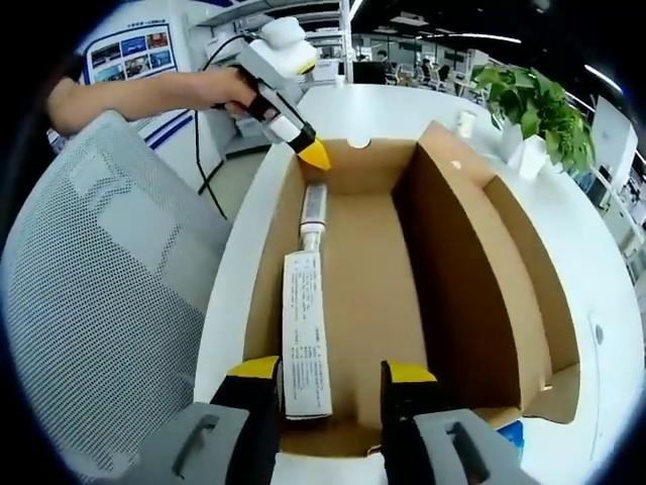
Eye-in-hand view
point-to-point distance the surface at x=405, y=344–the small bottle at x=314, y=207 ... 17.5 centimetres
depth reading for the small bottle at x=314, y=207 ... 24.3 centimetres
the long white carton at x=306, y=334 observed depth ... 12.6 centimetres
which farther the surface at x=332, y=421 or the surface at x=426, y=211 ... The surface at x=426, y=211
